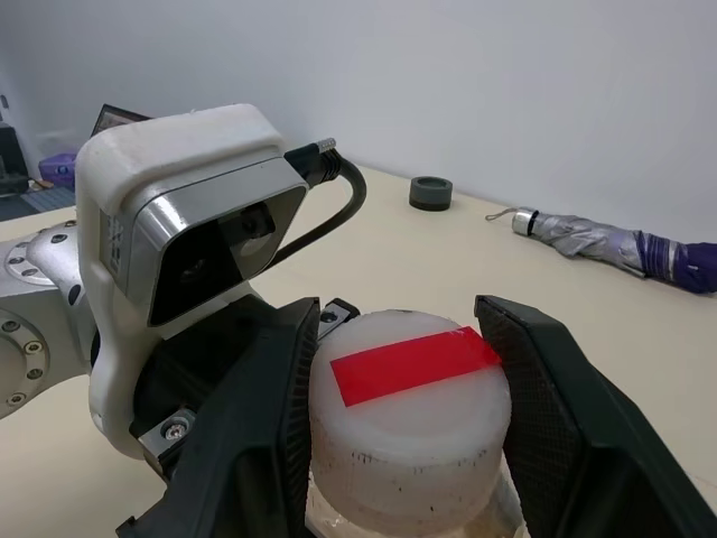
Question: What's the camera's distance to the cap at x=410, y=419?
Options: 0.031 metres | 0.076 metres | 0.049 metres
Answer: 0.076 metres

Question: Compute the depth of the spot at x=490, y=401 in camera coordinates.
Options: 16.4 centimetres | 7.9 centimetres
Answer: 7.9 centimetres

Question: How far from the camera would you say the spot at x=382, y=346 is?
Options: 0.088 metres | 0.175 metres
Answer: 0.088 metres

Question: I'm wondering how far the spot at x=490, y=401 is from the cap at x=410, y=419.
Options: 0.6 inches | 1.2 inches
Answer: 0.6 inches

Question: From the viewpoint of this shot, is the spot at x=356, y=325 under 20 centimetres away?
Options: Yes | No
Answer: Yes

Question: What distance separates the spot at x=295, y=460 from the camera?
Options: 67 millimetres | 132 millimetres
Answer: 67 millimetres

